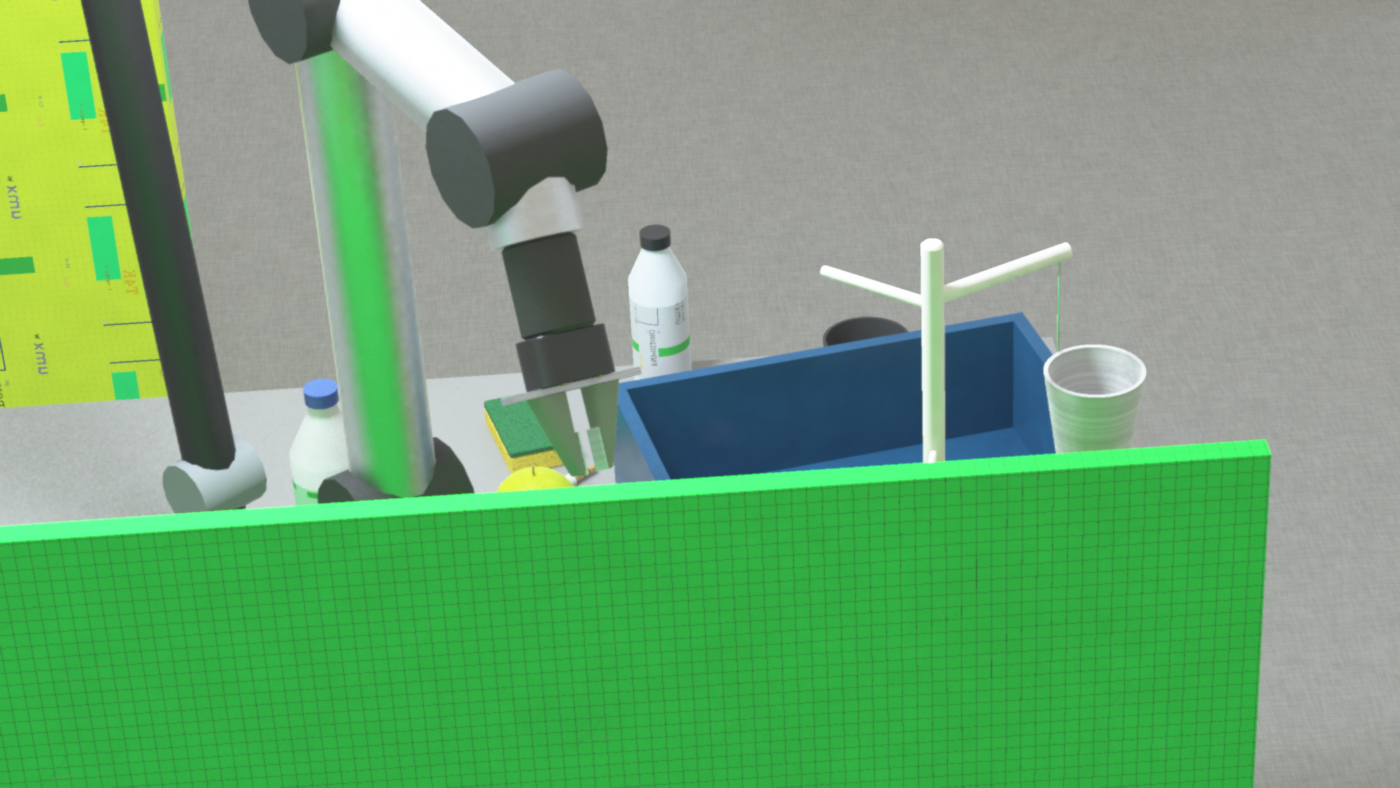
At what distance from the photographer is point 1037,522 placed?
91.15 inches

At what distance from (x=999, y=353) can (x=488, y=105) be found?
2.705ft

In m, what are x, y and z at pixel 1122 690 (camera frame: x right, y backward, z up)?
(0.306, -2.395, -0.215)

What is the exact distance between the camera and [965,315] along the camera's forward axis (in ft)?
16.52

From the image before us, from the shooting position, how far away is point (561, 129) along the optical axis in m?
2.44

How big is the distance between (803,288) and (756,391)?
2081mm

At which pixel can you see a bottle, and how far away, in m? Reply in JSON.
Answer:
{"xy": [659, 307], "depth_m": 3.185}

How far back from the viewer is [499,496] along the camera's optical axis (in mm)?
2296

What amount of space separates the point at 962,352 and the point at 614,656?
2.732ft

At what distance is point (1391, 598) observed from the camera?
4.35 m

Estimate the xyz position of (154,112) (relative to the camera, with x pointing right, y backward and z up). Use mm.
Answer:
(-455, -2762, 235)

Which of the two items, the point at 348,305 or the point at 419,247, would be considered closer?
the point at 348,305

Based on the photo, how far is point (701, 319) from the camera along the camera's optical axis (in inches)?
199.21

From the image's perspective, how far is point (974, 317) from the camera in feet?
16.50

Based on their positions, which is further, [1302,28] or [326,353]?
[1302,28]

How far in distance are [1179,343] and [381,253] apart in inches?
98.65

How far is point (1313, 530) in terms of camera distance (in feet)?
14.75

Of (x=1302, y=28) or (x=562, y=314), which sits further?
(x=1302, y=28)
